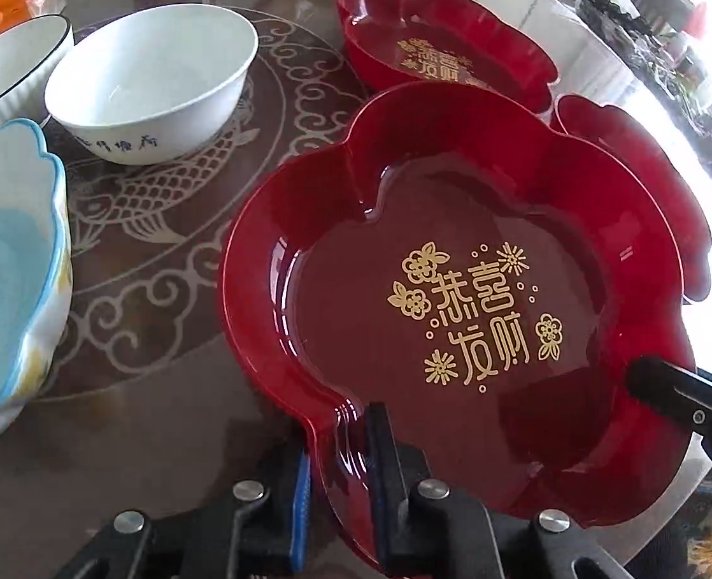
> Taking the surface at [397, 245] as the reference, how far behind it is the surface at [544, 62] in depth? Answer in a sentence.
It's 100 mm farther away.
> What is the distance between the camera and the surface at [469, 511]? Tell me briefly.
66 mm, roughly.
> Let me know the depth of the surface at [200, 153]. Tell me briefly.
191 mm, roughly.
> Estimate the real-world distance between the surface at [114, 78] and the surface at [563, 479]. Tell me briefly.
Straight line: 289 mm.
